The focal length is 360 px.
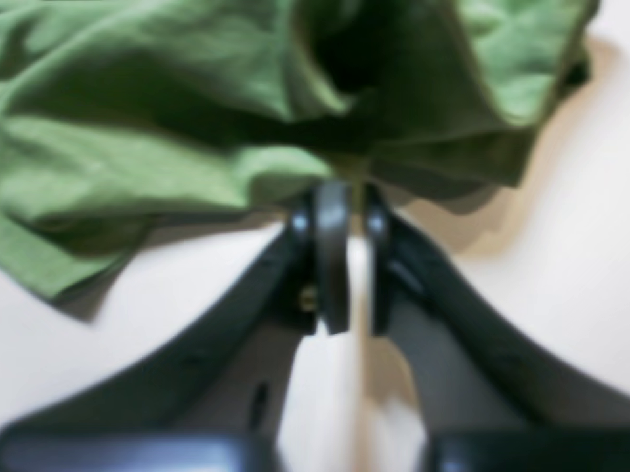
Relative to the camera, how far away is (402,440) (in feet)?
0.434

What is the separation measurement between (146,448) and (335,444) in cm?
11.4

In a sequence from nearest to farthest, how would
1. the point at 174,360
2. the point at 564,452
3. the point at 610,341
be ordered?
the point at 564,452 → the point at 174,360 → the point at 610,341

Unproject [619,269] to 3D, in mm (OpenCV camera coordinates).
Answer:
(118, 13, 127)

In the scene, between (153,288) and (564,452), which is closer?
(564,452)

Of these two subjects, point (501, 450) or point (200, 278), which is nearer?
point (501, 450)

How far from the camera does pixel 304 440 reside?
5.40 inches

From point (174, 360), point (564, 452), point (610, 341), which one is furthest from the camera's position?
point (610, 341)

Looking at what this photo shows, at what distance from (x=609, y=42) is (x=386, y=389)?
0.166 m

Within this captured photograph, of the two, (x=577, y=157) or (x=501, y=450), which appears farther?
(x=577, y=157)

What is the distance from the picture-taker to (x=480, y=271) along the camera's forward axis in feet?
0.435

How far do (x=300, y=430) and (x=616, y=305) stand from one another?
0.429 feet

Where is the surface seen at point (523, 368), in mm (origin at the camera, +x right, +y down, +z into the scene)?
(32, 21, 52)

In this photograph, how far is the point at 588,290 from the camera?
0.420 feet

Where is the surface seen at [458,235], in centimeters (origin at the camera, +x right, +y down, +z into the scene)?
(5.6, 0.0, 13.5)

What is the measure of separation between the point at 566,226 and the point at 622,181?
0.096 ft

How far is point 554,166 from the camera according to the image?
0.435ft

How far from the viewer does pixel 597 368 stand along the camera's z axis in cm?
12.6

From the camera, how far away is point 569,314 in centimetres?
12.8

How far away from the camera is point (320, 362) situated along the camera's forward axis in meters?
0.138

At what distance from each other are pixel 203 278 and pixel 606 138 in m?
0.168

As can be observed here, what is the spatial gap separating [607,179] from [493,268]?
0.058m

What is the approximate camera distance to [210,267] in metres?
0.142
